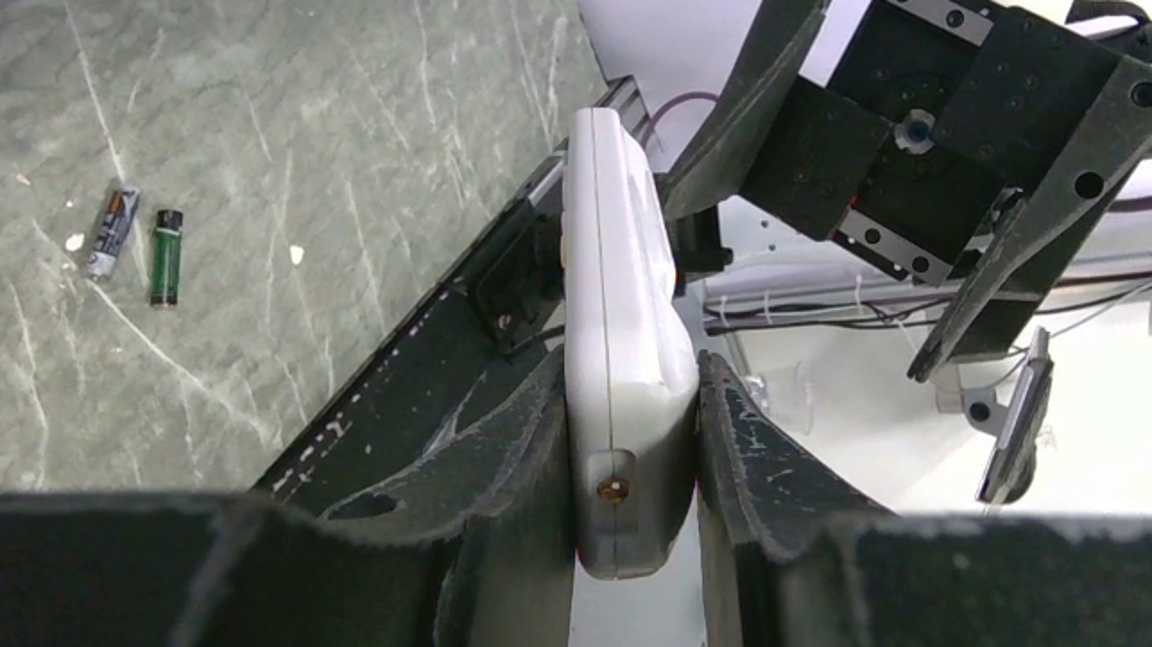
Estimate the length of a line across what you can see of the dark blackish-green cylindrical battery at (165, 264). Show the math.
Physical span ≈ 4.3 cm
Endpoints: (164, 307), (168, 211)
Span in pixels = sqrt((168 - 164)^2 + (307 - 211)^2) = 96 px
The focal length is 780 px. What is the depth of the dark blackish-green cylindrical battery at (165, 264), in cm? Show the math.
Distance = focal length * physical span / span in pixels = 780 * 4.3 / 96 = 34.9 cm
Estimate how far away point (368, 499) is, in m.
0.08
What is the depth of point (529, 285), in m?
0.59
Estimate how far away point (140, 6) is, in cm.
34.5
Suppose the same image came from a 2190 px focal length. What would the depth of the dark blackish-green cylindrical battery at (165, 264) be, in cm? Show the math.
Distance = focal length * physical span / span in pixels = 2190 * 4.3 / 96 = 98.1 cm
